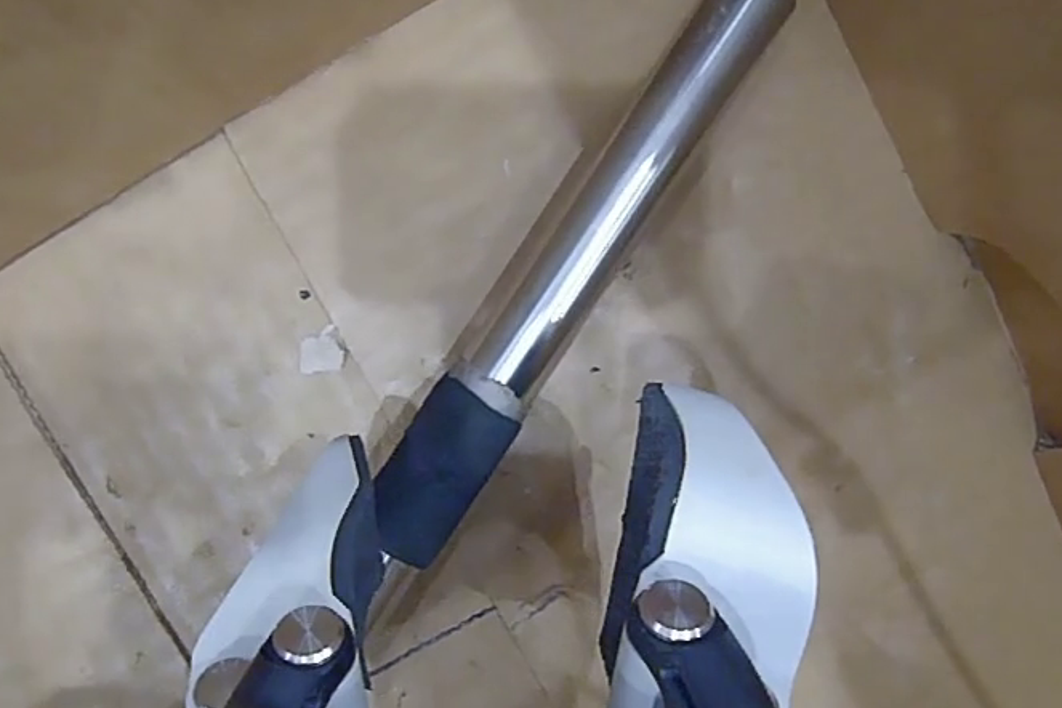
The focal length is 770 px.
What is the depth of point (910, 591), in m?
0.16
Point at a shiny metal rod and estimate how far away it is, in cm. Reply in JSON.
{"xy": [553, 281], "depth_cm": 14.1}
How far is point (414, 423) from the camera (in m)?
0.14
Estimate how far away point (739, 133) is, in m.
0.15
